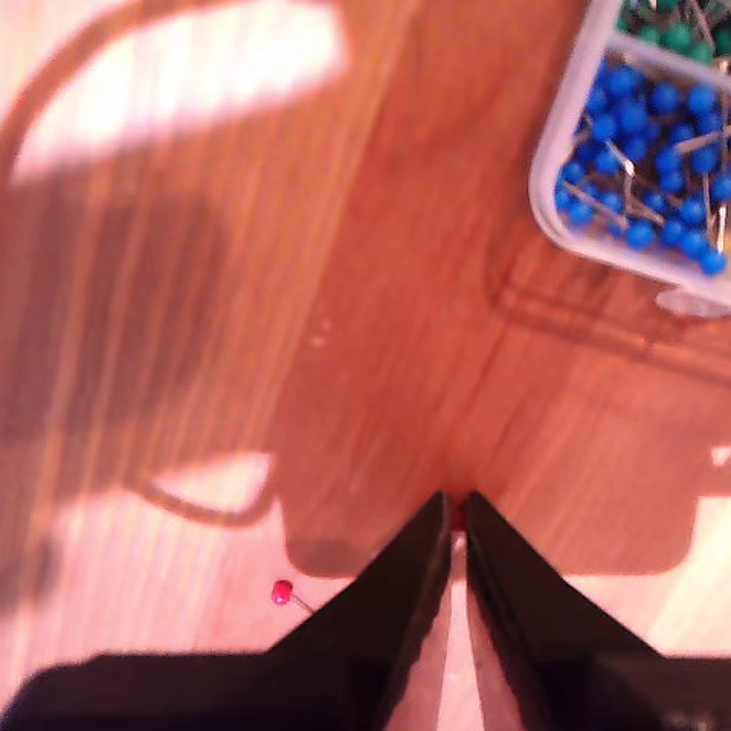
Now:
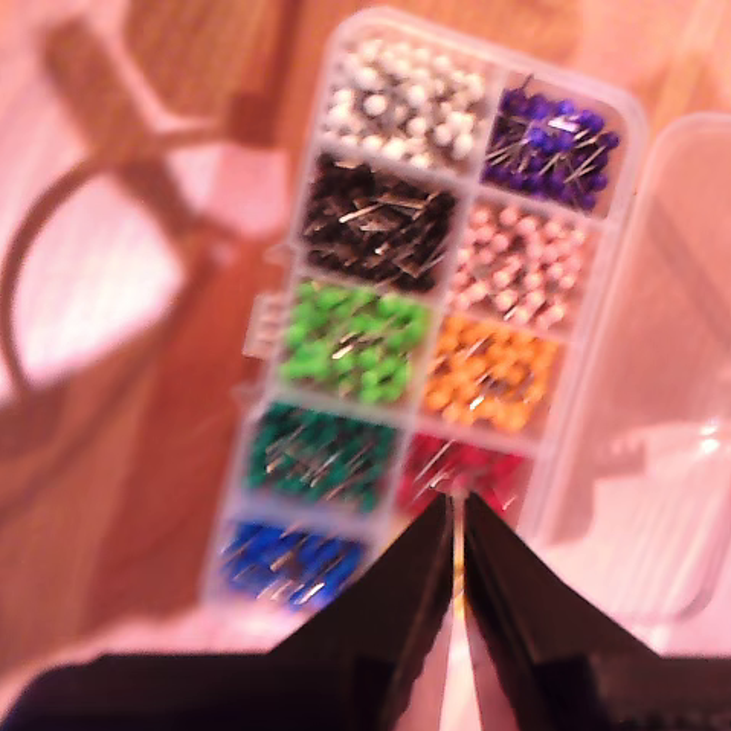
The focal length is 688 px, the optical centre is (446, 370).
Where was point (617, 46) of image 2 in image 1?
out of view
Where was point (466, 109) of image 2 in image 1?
out of view
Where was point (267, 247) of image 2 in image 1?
out of view
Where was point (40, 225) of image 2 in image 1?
out of view
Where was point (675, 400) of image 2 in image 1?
out of view
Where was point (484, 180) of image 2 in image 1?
out of view
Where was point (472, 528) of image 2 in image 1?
on the gripper
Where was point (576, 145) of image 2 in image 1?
out of view
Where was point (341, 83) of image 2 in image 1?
out of view
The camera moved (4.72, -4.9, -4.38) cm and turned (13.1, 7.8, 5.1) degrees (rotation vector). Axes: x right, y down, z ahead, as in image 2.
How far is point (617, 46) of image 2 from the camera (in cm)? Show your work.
Same point in image 1: out of view, so can't triangulate
Estimated depth: about 15.2 cm
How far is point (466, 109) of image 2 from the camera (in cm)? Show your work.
Same point in image 1: out of view, so can't triangulate
Estimated depth: about 14.2 cm
